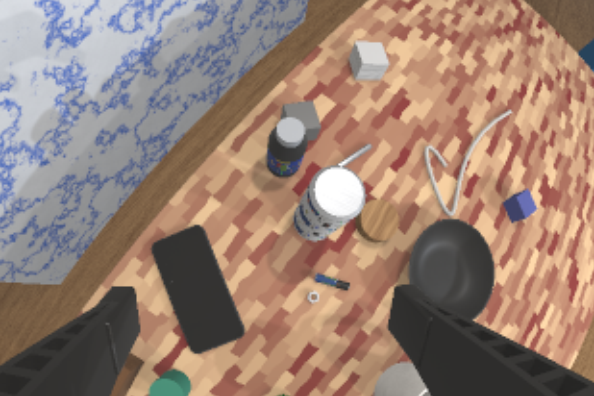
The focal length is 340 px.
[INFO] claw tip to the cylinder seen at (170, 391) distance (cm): 29.0
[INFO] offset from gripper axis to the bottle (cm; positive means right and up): [4.0, 6.0]
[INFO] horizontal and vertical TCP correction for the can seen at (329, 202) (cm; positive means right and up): [6.8, 1.2]
